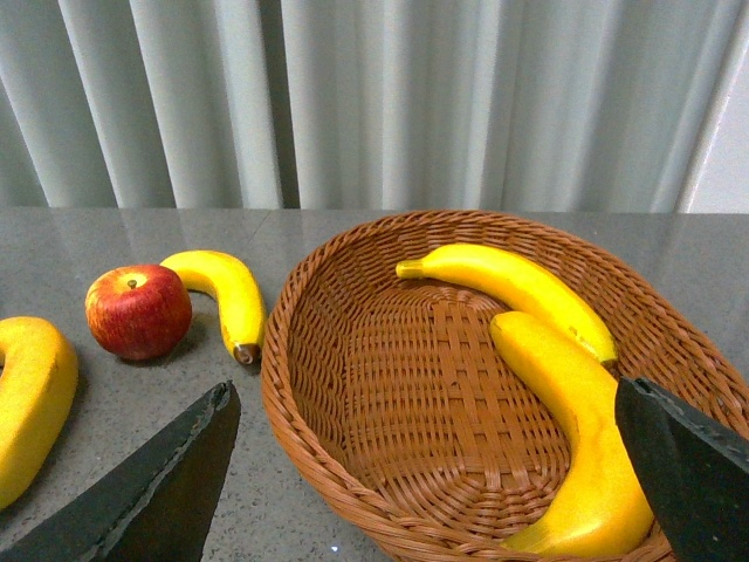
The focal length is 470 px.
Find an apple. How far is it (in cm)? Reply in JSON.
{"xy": [138, 307], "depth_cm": 32.8}
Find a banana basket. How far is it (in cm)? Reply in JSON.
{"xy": [396, 409], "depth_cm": 29.6}
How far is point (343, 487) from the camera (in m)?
0.18
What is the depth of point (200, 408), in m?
0.09
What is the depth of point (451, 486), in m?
0.25
